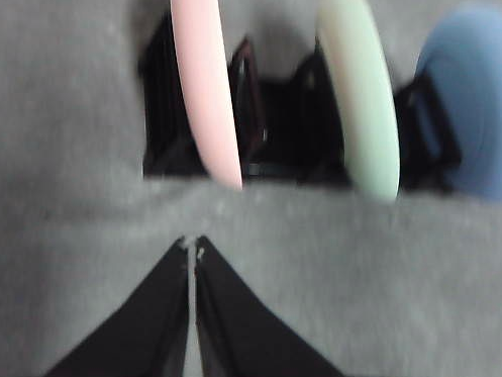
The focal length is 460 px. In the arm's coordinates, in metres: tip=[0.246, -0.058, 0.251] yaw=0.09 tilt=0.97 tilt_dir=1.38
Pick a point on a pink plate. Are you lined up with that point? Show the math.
Pink plate: pixel (204, 51)
Going straight down, the gripper lands at: (67, 360)
Error right in the image ≈ 0.036 m
Error up in the image ≈ 0.148 m
Image right, in the arm's axes = (cos(yaw), sin(yaw)) = (cos(0.09), sin(0.09)) = (0.996, 0.090)
Image up, in the arm's axes = (-sin(yaw), cos(yaw)) = (-0.090, 0.996)
Move = error right · image right + error up · image up = 0.036 · (0.996, 0.090) + 0.148 · (-0.090, 0.996) = (0.023, 0.151) m
New position = tip + move = (0.246, -0.058) + (0.023, 0.151) = (0.269, 0.093) m
Distance to move = √(0.023² + 0.151²) = 0.153 m
Lined up (within 0.02 m)? 0.153 ≥ 0.02, so no
